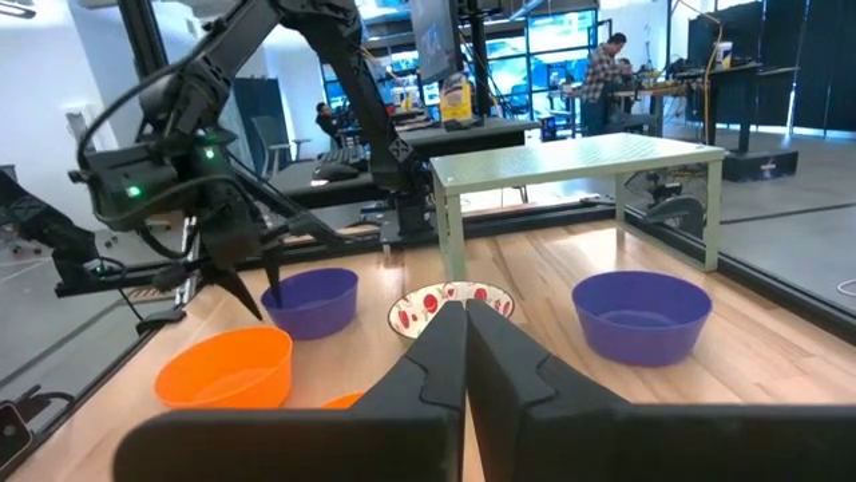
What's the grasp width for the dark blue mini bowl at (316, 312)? Roughly 98 millimetres
